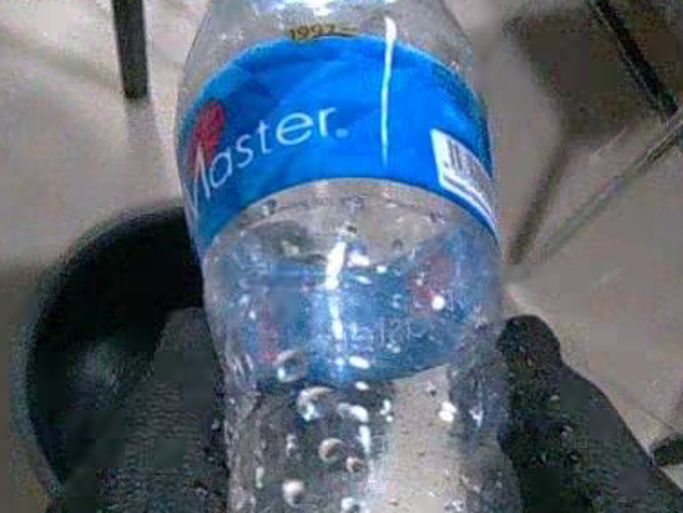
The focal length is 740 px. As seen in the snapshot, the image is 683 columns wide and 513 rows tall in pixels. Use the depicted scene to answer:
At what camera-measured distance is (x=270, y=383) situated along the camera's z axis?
7.6 cm

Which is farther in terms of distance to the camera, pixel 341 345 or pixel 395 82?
pixel 395 82

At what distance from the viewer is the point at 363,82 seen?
3.78 inches

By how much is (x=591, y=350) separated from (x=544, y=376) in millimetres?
748

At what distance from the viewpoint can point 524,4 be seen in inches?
36.48

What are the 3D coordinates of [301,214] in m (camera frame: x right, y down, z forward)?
(-0.005, -0.005, 0.087)

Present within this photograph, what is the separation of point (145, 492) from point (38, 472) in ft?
1.299

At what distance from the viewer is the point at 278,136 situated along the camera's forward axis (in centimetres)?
9.3

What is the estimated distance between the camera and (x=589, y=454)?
0.070 metres

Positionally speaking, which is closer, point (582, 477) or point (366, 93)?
point (582, 477)

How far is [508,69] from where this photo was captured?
2.914 feet

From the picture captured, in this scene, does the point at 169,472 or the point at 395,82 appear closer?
the point at 169,472

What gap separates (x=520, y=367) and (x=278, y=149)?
0.039 metres

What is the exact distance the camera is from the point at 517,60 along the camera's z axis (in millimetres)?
895

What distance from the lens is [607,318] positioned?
2.639ft

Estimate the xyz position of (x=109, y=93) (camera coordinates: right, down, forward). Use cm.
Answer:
(-24.4, -17.1, 76.7)

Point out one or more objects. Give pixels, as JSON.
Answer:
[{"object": "clear plastic water bottle", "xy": [343, 223]}]

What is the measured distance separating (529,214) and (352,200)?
0.770 meters
